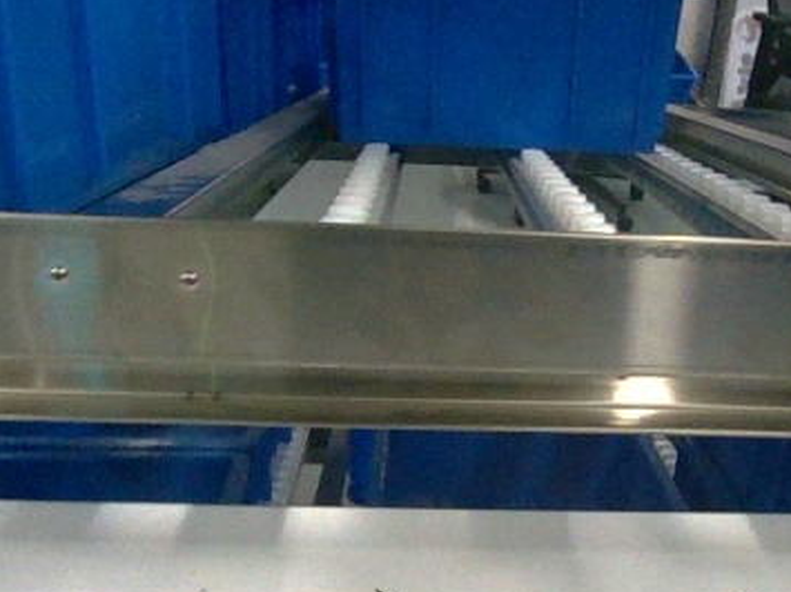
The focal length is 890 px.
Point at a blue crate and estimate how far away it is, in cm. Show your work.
Pixel: (433, 70)
Endpoints: (328, 42), (671, 59)
Span in pixels = √((671 − 328)² + (59 − 42)²) = 343 px
Real span ≈ 33.0 cm
Distance from the camera = focal length × real span ÷ span in pixels = 890 × 33.0 ÷ 343 = 85.6 cm
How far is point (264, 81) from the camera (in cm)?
85.1
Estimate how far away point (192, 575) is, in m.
0.458
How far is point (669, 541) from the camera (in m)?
0.506
